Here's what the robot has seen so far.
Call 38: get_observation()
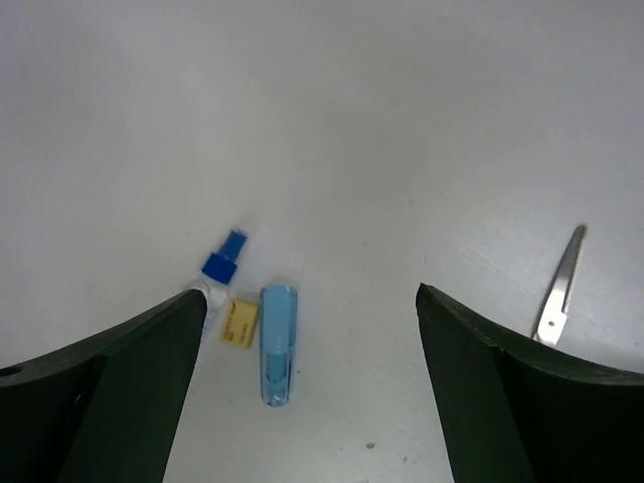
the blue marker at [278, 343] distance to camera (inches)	11
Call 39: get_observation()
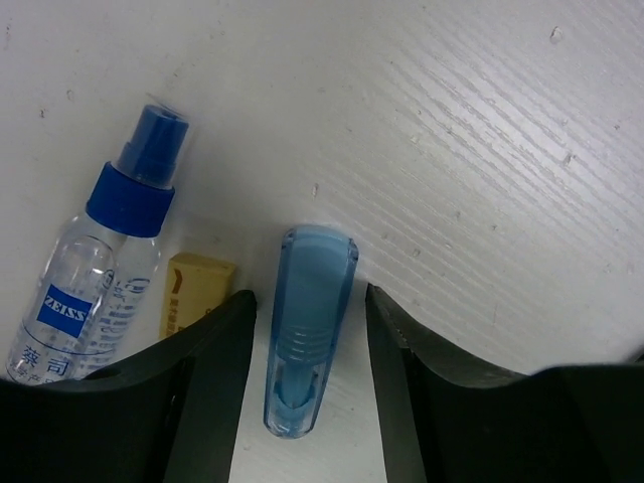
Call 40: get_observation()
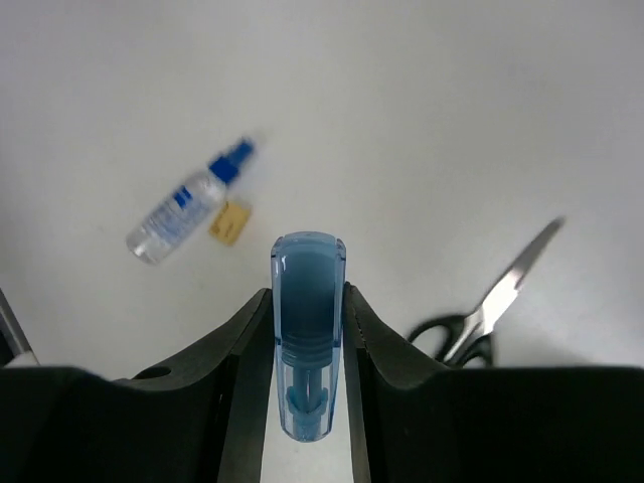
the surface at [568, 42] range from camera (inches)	12
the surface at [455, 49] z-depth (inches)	12
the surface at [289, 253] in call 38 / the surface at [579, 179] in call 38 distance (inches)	8
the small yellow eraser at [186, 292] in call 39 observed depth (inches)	5
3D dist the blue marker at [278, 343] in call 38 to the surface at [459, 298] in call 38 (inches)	5
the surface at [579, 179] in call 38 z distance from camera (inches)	11
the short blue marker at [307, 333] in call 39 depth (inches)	5
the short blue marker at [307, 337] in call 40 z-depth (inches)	5
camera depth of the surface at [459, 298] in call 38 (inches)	11
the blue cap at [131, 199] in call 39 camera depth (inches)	5
